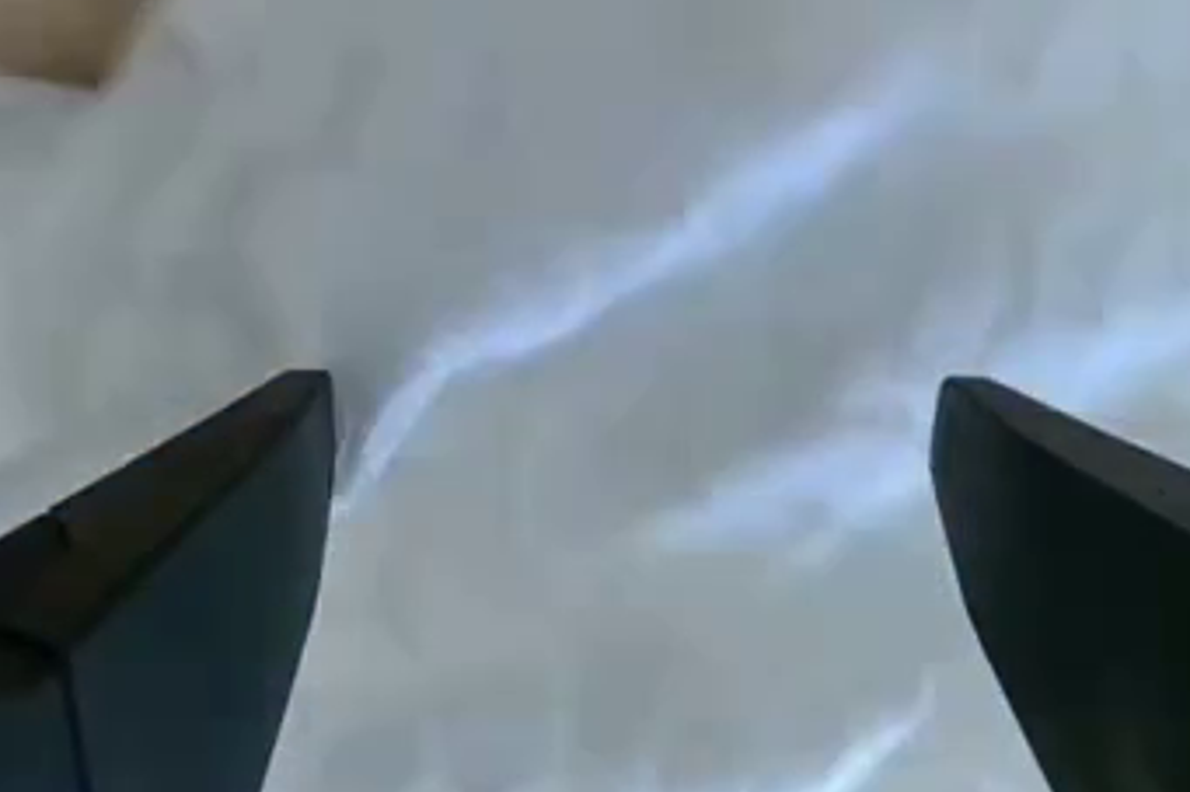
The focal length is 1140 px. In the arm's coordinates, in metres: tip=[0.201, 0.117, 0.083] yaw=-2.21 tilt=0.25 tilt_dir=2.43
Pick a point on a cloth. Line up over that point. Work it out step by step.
Cloth: at (755, 127)
Spot straight below the gripper: (628, 112)
Gap right in the image ≈ 0.018 m
Gap up in the image ≈ -0.002 m
Image right, in the arm's axes = (cos(yaw), sin(yaw)) = (cos(-2.21), sin(-2.21)) = (-0.597, -0.803)
Image up, in the arm's axes = (-sin(yaw), cos(yaw)) = (0.803, -0.597)
Move = gap right × image right + gap up × image up = 0.018 × (-0.597, -0.803) + (-0.002) × (0.803, -0.597) = (-0.012, -0.013) m
New position = tip + move = (0.201, 0.117) + (-0.012, -0.013) = (0.189, 0.104) m
Length of the move = √((-0.012)² + (-0.013)²) = 0.018 m
Lined up before the move (within 0.02 m)? 0.018 < 0.02, so yes
